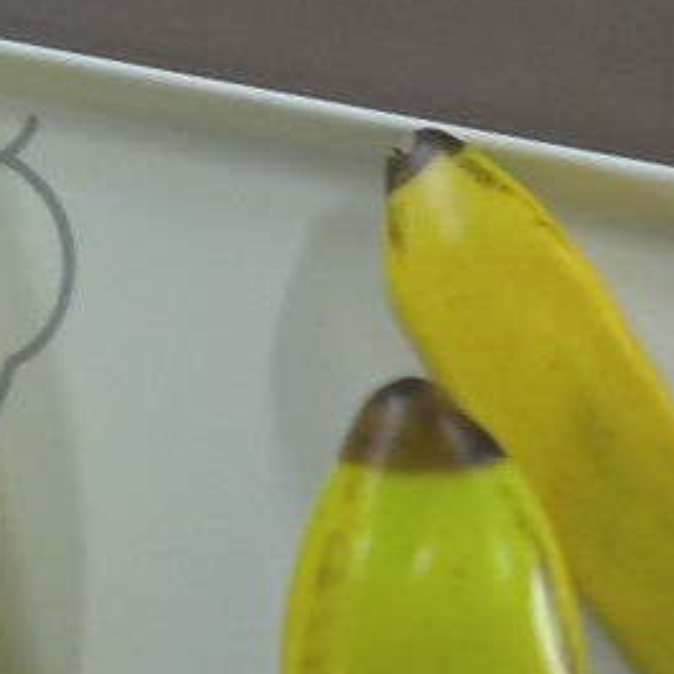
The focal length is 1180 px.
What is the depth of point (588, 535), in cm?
17.8
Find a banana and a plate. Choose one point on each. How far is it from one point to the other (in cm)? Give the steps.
Banana: pixel (436, 644), depth ≈ 13.0 cm
Plate: pixel (130, 258), depth ≈ 22.4 cm
Offset in the image plane ≈ 6.1 cm
Depth offset = 22.4 − 13.0 = 9.4 cm
Straight-line distance = √(offset in the image plane² + depth offset²) = √(6.1² + 9.4²) = 11.2 cm
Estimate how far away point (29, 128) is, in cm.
22.9
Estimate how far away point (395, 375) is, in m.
0.218
